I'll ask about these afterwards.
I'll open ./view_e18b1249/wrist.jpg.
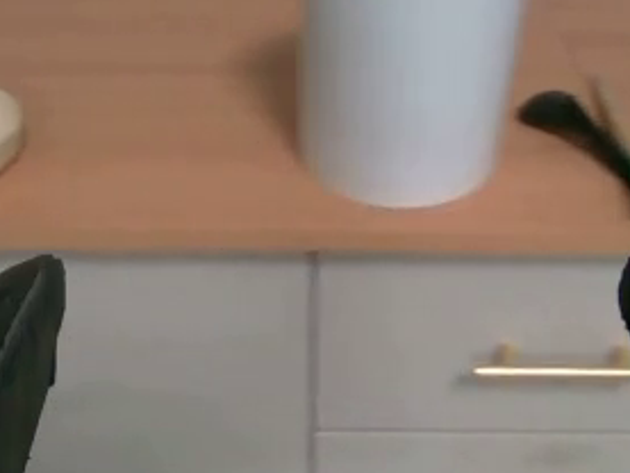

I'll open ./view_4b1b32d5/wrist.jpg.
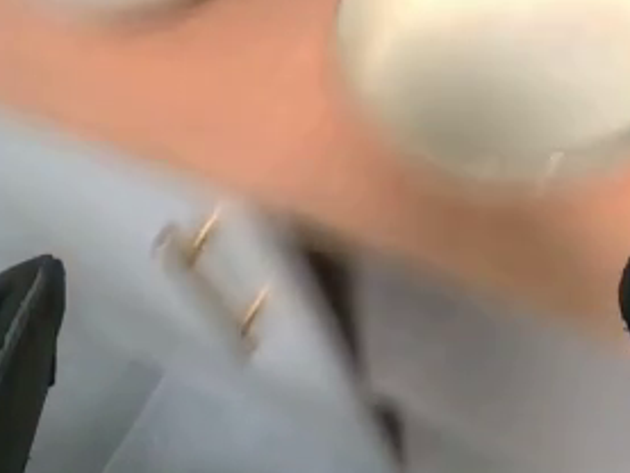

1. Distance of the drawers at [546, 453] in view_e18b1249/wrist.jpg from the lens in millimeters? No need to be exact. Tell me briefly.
647 millimeters or so.
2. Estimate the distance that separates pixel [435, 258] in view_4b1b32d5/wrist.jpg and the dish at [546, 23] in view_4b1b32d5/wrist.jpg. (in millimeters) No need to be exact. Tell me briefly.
I'd say 118 millimeters.
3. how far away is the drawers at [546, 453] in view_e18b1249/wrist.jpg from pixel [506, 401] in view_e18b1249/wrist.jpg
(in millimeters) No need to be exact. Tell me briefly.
About 89 millimeters apart.
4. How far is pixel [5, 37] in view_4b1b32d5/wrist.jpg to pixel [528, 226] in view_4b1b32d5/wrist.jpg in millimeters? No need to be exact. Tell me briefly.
298 millimeters
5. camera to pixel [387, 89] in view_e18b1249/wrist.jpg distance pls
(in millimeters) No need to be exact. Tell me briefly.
Roughly 438 millimeters.
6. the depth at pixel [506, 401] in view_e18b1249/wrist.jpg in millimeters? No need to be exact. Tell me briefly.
I'd estimate 599 millimeters.
